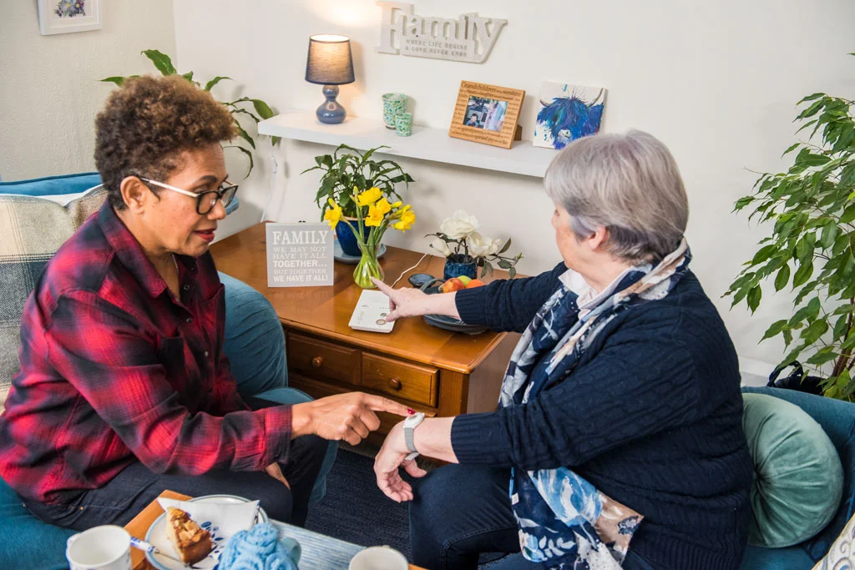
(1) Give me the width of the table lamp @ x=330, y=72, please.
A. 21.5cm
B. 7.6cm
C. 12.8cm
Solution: C. 12.8cm
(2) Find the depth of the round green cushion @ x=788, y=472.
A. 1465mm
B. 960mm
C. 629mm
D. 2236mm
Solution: D. 2236mm
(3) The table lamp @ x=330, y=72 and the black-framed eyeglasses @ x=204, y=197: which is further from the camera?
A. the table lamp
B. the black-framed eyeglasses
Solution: A. the table lamp
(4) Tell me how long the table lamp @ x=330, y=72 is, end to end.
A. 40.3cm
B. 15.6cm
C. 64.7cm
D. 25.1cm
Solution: D. 25.1cm
